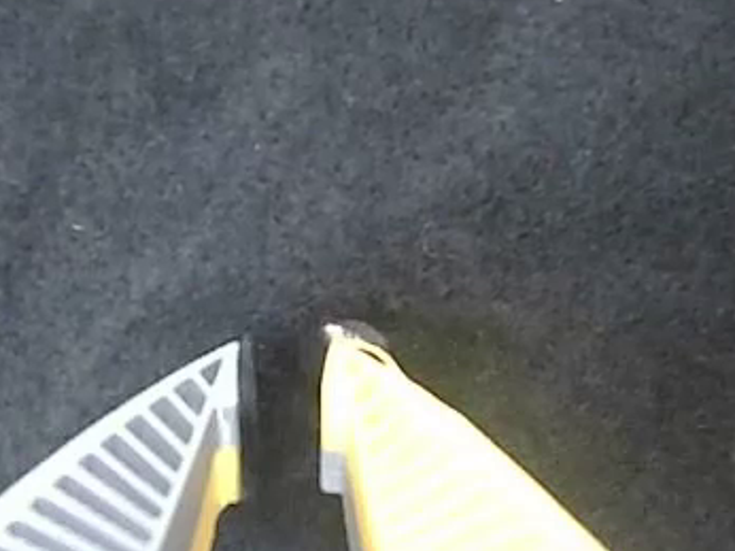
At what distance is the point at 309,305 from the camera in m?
0.128

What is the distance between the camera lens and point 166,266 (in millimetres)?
126

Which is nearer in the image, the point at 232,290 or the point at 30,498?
the point at 30,498

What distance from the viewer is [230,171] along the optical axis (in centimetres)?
12.4

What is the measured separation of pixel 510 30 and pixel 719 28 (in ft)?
0.086

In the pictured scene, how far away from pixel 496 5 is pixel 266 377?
0.057 meters

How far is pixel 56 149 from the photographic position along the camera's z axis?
0.402ft

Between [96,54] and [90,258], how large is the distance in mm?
27

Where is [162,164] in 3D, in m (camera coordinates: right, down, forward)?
(-0.027, -0.014, 0.124)

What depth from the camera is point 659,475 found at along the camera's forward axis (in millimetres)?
134

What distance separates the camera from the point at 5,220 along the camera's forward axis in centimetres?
12.4

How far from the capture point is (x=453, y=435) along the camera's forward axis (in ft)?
0.341

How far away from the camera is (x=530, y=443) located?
133 millimetres

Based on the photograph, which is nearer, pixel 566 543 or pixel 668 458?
pixel 566 543

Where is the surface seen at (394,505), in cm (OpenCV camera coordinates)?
(0.3, 2.2, 9.6)

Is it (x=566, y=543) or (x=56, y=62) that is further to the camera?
(x=56, y=62)

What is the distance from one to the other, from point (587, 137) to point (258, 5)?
0.150 feet

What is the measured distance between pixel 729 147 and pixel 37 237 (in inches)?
3.57

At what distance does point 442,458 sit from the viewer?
0.101m

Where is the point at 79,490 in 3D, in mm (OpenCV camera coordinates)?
(-29, 21, 95)

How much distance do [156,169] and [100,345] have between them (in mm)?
25
